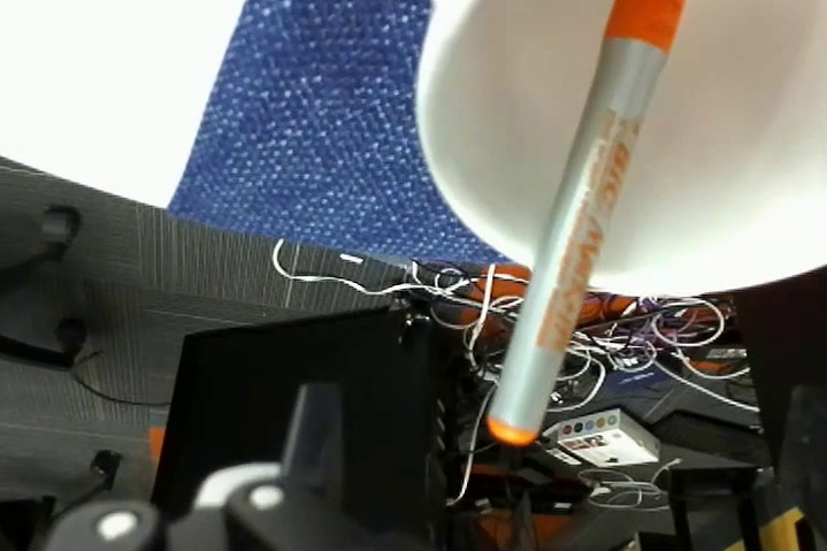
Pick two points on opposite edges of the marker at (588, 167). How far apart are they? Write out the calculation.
Real span ≈ 1.1 cm
Opposite edges: (567, 160), (625, 179)
Span in pixels = √((625 - 567)² + (179 - 160)²) = 61 px
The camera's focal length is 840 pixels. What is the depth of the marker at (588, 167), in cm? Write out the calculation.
Distance = focal length · real span / span in pixels = 840 · 1.1 / 61 = 15.1 cm
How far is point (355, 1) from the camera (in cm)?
20.2
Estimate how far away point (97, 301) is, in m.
1.66
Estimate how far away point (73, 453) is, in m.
2.27
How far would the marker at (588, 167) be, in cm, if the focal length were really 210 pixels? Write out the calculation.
Distance = focal length · real span / span in pixels = 210 · 1.1 / 61 = 3.8 cm
